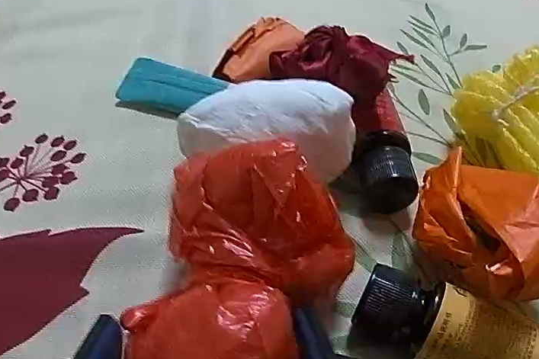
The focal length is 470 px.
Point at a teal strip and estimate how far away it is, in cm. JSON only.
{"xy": [168, 85], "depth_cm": 20.3}
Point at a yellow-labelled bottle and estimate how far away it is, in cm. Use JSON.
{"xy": [489, 352], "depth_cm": 10.3}
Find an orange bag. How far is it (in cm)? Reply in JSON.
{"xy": [496, 230], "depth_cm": 10.2}
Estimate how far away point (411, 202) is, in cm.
15.3
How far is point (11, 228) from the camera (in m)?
0.17
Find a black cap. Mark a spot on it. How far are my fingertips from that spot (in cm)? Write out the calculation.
Where the fingertips would meet: at (200, 331), depth ≈ 13.1 cm
Black cap: at (383, 155), depth ≈ 15.2 cm
Ahead = object depth - fingertip depth = 15.2 - 13.1 = 2.1 cm
Right of the fingertips ≈ 6.3 cm
Down from the fingertips ≈ -5.3 cm
Total distance = √(ahead² + right² + down²) = √(2.1² + 6.3² + (-5.3)²) = 8.5 cm
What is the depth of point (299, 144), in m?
0.14
